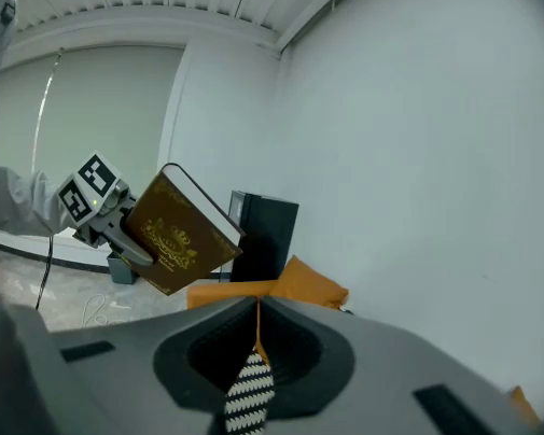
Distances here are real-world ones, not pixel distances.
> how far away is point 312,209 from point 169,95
approximately 1701 millimeters
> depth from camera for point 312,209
approximately 996 millimeters
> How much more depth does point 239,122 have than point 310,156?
approximately 378 millimeters
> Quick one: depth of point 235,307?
approximately 90 millimeters
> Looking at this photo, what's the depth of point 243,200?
approximately 959 millimeters
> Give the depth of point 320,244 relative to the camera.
approximately 914 millimeters
